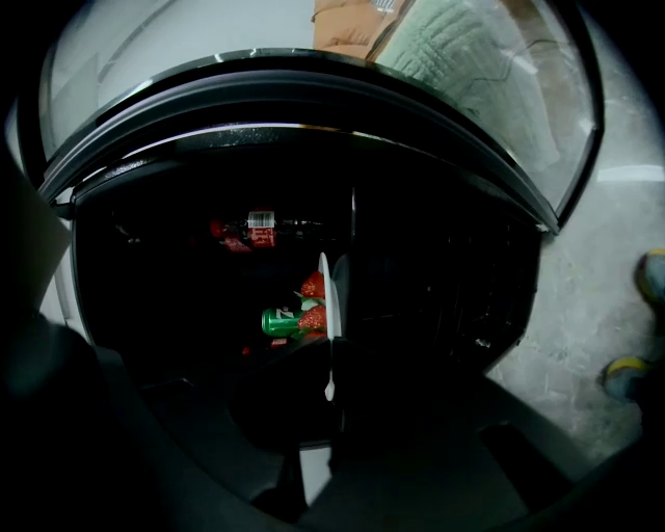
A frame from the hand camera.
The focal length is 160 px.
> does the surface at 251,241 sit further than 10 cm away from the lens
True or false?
True
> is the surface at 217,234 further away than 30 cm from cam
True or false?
False
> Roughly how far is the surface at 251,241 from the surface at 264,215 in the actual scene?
3.5 cm
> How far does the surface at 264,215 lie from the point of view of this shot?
15.9 cm
